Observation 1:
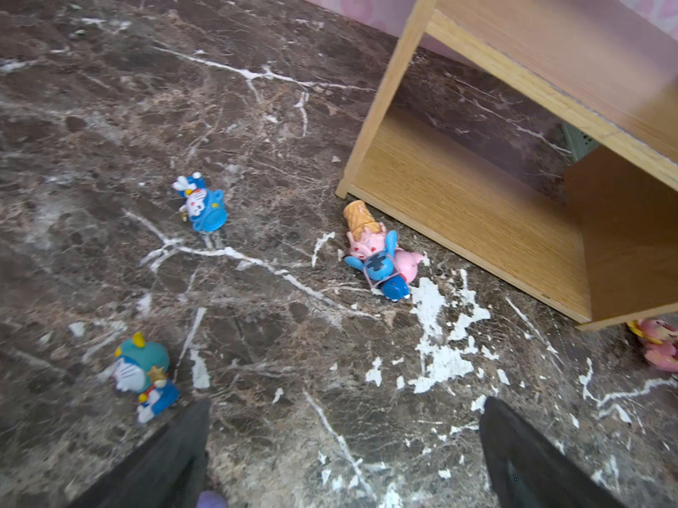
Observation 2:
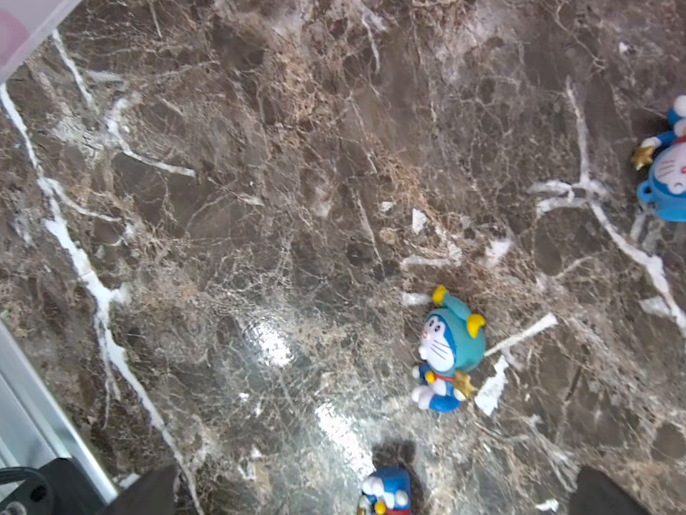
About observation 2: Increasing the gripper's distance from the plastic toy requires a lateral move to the left.
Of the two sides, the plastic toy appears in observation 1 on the left.
